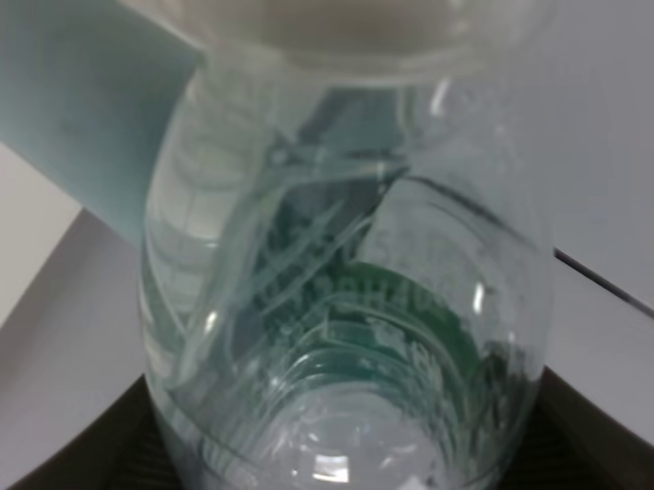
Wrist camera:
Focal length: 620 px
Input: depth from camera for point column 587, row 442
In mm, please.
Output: Somewhere near 96 millimetres.
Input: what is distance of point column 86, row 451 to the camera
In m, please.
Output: Estimated at 0.086 metres.
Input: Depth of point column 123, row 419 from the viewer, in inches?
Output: That's 3.9 inches.
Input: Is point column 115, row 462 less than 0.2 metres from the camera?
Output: Yes
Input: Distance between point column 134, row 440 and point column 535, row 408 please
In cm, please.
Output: 7.0 centimetres
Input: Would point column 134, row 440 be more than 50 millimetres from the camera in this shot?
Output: Yes
